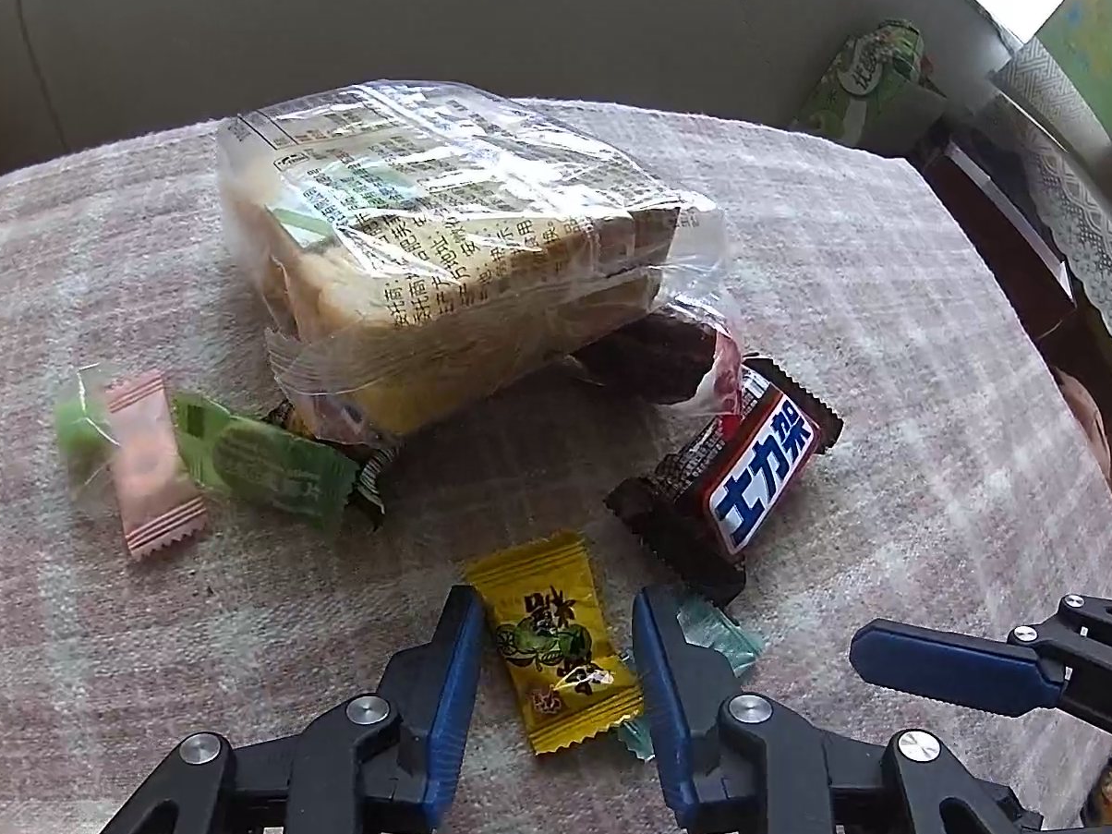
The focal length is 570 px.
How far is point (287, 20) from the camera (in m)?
0.39
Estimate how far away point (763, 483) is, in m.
0.14
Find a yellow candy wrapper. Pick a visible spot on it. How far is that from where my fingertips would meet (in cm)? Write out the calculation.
Where the fingertips would meet: pixel (557, 604), depth ≈ 13.1 cm
Yellow candy wrapper: pixel (572, 682), depth ≈ 11.5 cm
Forward = object depth − fingertip depth = 11.5 − 13.1 = -1.6 cm
Right of the fingertips ≈ 0.3 cm
Down from the fingertips ≈ 1.4 cm
Distance = √(forward² + right² + down²) = √((-1.6)² + 0.3² + 1.4²) = 2.1 cm
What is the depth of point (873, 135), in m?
0.64
